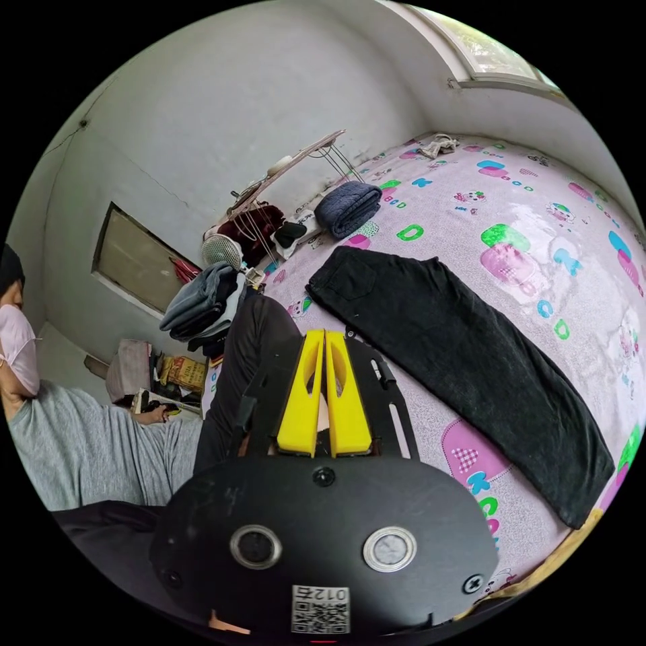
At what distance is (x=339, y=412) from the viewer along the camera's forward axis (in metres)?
0.07

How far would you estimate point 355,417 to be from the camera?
2.67 inches

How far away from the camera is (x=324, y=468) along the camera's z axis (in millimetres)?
47

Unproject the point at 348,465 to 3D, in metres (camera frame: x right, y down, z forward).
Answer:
(0.007, 0.039, 0.047)

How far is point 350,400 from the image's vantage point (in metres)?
0.07

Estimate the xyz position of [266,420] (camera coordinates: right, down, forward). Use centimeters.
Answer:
(-2.2, 3.3, 6.5)

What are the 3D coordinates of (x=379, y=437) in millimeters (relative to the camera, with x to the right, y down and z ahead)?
(20, 38, 61)

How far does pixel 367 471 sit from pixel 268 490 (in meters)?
0.03

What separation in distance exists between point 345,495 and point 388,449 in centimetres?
2.4

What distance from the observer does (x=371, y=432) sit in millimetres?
63

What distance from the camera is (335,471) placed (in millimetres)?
46

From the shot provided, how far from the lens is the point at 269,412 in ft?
0.22

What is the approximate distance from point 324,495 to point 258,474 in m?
0.02

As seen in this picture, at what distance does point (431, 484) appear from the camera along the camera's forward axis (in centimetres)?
4.0

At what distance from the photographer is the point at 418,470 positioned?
4.4cm
